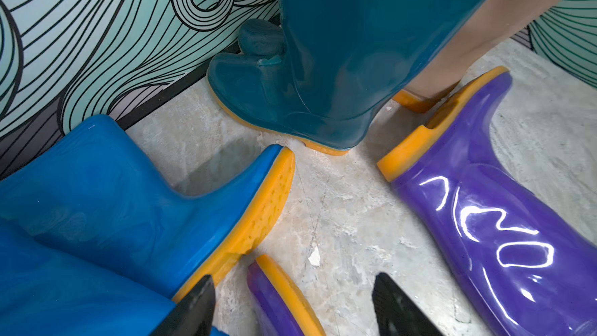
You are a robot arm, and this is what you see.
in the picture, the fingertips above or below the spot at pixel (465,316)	above
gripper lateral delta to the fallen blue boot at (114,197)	left by 202 millimeters
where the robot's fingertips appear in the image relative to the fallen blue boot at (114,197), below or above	below
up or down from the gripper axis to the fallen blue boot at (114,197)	down
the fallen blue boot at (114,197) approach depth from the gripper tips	145 millimeters
